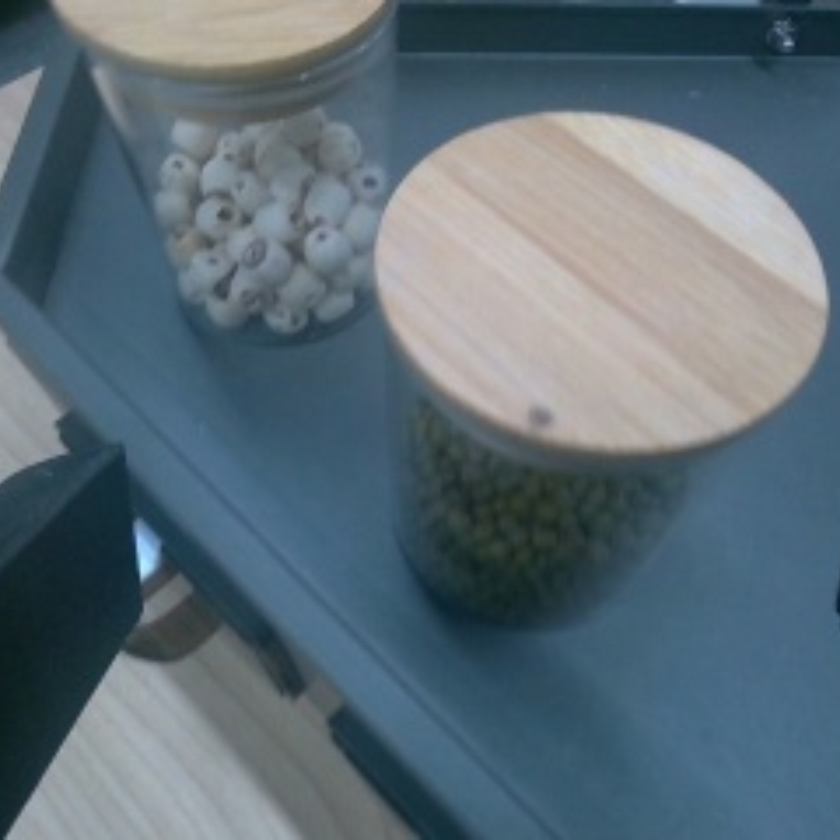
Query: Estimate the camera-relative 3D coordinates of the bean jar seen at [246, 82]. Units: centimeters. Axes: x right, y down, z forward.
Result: -3.1, -6.0, 13.4
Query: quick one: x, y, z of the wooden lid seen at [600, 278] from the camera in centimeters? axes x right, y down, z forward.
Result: 2.5, -2.0, 10.7
